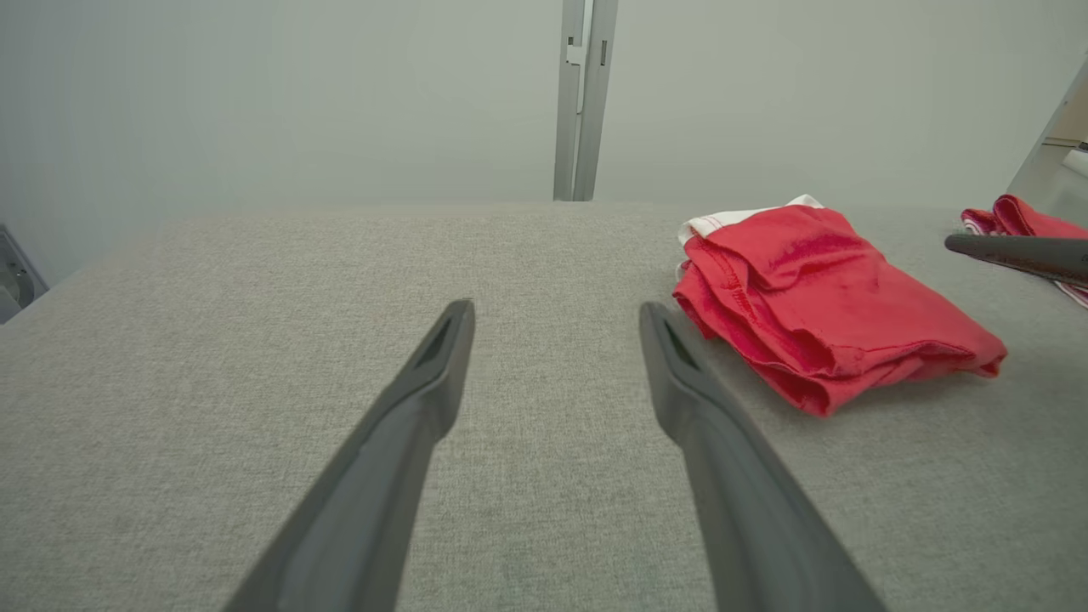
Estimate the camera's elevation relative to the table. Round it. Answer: 18 centimeters
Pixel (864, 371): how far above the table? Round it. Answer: 4 centimeters
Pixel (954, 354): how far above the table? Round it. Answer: 4 centimeters
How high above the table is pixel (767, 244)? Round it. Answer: 5 centimeters
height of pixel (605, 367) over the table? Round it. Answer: 0 centimeters
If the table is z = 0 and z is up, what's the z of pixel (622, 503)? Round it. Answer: 0 centimeters
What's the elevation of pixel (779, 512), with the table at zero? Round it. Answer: 12 centimeters
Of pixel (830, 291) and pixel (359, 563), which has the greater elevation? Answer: pixel (359, 563)
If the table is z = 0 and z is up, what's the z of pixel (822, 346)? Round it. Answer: 5 centimeters
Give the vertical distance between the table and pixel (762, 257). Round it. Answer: 5 centimeters
